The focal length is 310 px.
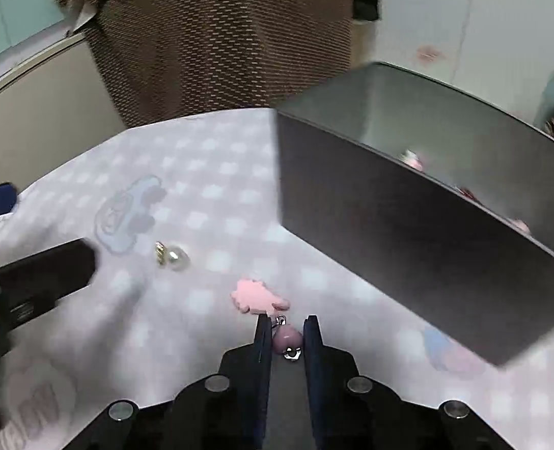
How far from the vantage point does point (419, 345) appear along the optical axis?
12.0 centimetres

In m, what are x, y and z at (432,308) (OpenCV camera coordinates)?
(0.067, 0.035, 0.120)

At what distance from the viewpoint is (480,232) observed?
8.3 cm

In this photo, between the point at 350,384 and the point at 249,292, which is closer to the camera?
the point at 350,384

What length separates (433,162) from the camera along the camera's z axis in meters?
0.178

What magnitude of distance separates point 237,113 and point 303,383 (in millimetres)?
220

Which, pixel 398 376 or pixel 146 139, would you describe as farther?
pixel 146 139

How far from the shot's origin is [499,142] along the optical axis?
136mm

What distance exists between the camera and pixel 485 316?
9.9 cm

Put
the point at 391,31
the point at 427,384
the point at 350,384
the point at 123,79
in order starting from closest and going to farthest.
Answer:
1. the point at 350,384
2. the point at 427,384
3. the point at 123,79
4. the point at 391,31

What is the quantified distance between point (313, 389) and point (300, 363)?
4.7 centimetres

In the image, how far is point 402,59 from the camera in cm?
102.4

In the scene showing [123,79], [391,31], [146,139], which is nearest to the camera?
[146,139]

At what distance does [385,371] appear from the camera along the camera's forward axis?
114mm

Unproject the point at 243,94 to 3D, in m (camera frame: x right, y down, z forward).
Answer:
(-0.061, -0.237, 0.534)

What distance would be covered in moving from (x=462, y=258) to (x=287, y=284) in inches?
3.15

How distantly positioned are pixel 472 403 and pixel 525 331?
1.55 inches

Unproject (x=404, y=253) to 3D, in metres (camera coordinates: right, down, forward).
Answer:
(0.049, 0.010, 0.115)

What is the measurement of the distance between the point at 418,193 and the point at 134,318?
13.5cm

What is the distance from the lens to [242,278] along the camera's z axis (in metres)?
0.150

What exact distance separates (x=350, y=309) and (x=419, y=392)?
4.9cm

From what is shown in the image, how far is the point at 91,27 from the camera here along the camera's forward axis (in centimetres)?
57.4

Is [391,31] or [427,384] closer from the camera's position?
[427,384]
